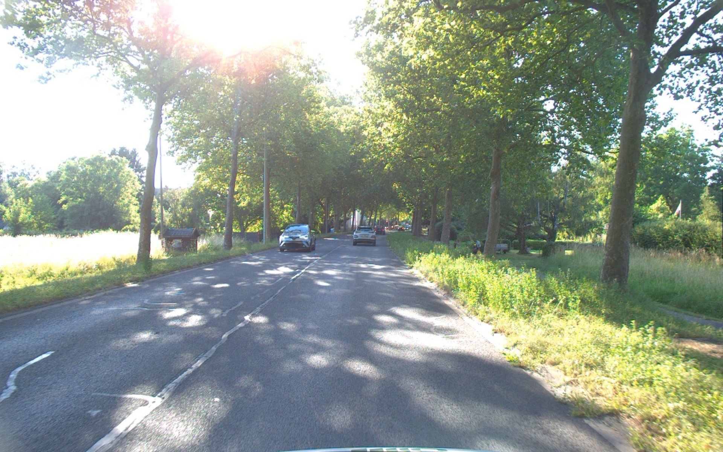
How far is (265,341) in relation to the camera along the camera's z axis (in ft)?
26.3

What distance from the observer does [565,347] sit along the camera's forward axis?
7.08 m

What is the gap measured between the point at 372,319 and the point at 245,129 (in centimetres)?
2288

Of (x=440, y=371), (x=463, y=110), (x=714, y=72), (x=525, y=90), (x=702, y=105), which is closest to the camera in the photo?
(x=440, y=371)

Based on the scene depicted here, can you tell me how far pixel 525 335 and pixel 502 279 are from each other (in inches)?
118

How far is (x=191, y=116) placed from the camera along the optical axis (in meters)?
32.0

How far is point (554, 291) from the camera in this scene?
1098 cm

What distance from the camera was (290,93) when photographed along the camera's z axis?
33.6 meters

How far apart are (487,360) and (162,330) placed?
457 cm

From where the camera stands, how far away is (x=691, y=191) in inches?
3147

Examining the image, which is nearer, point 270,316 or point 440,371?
point 440,371

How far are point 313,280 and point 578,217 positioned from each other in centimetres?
3747

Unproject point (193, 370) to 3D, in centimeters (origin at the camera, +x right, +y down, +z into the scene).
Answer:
(-180, 146, 628)

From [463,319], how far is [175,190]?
73417mm

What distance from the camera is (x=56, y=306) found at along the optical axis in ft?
35.9

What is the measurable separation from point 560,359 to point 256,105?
26.6 m

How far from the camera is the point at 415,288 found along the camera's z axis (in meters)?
15.4

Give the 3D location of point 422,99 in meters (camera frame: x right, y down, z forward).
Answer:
(2.49, -5.30, 27.52)

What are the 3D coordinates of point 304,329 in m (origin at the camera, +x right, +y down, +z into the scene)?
(-0.93, 1.51, 8.98)

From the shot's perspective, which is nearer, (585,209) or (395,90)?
(395,90)

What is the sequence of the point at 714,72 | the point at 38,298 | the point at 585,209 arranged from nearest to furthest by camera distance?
the point at 38,298, the point at 714,72, the point at 585,209

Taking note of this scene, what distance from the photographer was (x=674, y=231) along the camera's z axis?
3789 centimetres

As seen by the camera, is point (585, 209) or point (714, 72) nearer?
point (714, 72)
